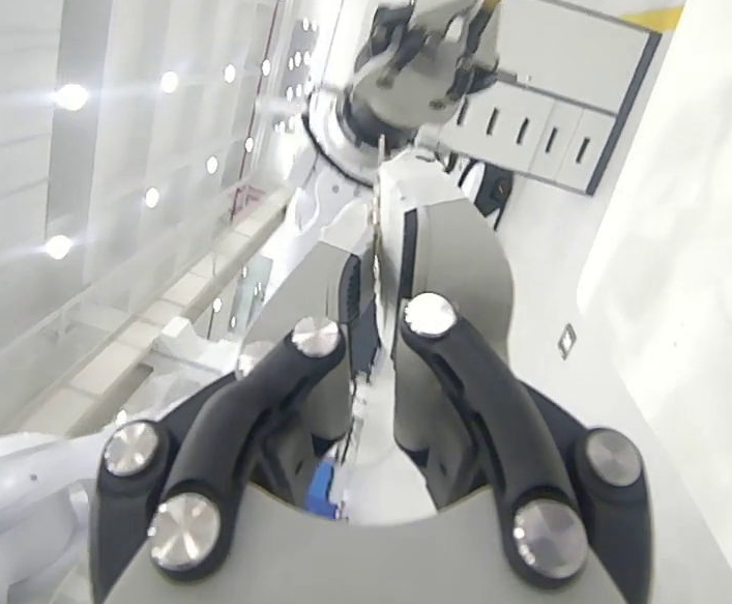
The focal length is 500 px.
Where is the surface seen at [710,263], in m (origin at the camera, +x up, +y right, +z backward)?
(0.028, 0.256, -0.370)

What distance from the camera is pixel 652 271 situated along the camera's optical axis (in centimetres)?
44.4

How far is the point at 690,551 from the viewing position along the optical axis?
1200 millimetres

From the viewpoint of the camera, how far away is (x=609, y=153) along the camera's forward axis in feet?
6.168

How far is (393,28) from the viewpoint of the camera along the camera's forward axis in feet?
0.871

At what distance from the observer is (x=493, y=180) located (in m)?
2.742

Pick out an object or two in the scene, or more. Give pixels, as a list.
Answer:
- key (375,197)

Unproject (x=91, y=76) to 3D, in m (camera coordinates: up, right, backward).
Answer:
(1.810, -2.232, -3.633)

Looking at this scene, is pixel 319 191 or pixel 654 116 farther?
pixel 654 116

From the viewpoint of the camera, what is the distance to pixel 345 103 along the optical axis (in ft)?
1.129

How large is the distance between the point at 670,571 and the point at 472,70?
1.374m

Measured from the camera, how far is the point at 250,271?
6318 mm

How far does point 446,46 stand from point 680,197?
0.912 feet

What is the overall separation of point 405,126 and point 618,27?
6.128ft

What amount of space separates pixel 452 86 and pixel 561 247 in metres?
1.972

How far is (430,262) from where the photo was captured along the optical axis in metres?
0.110
